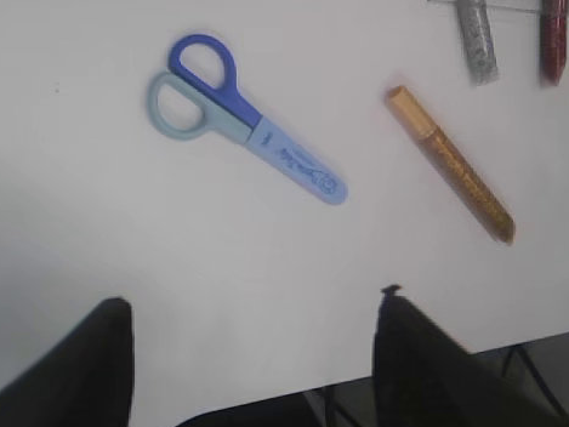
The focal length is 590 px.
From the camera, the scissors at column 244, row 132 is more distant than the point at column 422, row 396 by 0.197 meters.
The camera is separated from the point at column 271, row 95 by 0.305 meters.
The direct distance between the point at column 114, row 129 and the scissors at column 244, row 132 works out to 0.063 meters.
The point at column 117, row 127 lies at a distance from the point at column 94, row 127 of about 0.010 meters.
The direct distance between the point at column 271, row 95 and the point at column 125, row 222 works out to 0.099 meters.
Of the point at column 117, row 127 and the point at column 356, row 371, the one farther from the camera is the point at column 356, row 371.
